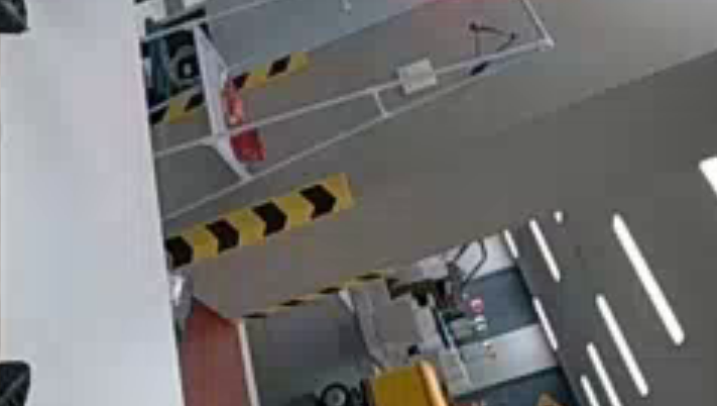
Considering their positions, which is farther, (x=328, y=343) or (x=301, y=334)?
(x=328, y=343)

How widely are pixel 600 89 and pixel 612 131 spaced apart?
0.890ft

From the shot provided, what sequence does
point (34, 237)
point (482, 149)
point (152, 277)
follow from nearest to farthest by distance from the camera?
point (34, 237) → point (152, 277) → point (482, 149)

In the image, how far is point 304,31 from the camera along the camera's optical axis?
105.91 inches

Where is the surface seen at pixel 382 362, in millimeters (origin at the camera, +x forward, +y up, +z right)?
(6999, -1670, 233)

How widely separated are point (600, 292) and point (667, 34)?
6475 millimetres

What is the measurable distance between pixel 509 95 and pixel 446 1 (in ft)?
1.714

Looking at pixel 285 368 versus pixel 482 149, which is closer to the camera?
pixel 482 149

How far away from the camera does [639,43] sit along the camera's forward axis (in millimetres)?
2290

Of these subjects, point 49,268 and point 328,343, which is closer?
point 49,268

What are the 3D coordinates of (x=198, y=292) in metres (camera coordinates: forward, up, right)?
(2.722, -0.377, -0.680)

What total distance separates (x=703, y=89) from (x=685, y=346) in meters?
4.339

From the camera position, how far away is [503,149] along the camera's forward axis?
2388 millimetres

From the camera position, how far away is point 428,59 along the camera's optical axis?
250.3 centimetres

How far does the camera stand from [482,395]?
41.467ft

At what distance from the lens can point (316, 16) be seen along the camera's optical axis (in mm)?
2696

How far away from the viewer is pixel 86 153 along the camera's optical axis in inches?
19.26

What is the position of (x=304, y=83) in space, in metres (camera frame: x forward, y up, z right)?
(2.613, 0.478, -0.224)

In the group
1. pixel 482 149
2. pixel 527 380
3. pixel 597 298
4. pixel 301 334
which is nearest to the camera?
pixel 482 149

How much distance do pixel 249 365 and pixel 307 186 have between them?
121.6 cm

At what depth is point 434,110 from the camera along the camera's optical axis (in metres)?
2.394

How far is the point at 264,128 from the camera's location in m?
2.551

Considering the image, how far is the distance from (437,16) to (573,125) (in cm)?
66.8
